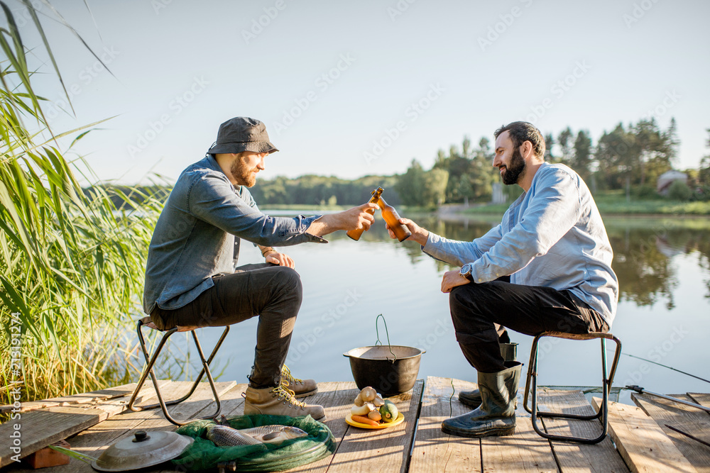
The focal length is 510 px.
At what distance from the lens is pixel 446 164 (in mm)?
55281

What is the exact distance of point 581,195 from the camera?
2.37m

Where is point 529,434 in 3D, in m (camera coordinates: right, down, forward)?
(0.79, 0.90, 2.31)

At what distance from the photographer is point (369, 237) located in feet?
87.5

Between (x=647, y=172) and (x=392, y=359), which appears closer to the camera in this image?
(x=392, y=359)

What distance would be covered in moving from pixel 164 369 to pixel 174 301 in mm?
2875

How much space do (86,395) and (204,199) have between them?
141cm

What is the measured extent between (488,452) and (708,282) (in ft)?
37.9

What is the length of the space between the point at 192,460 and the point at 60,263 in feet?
6.86

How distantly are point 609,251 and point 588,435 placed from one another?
33.9 inches

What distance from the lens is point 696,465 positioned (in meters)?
1.97

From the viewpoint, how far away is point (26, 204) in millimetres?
2133

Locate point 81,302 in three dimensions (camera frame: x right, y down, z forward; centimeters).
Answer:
(-178, 43, 330)

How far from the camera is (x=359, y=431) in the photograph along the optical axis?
7.76 feet

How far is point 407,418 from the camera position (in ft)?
8.30

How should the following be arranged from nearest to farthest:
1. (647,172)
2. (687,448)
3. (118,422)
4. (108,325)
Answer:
1. (687,448)
2. (118,422)
3. (108,325)
4. (647,172)

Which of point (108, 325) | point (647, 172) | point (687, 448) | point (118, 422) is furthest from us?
point (647, 172)

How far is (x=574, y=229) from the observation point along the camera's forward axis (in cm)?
237

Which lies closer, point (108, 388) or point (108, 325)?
point (108, 388)

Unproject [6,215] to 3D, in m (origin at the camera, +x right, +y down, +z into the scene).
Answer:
(-1.56, -0.10, 2.26)

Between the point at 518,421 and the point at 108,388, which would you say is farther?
the point at 108,388

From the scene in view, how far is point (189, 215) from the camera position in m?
2.40

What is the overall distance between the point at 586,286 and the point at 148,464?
1.98 meters
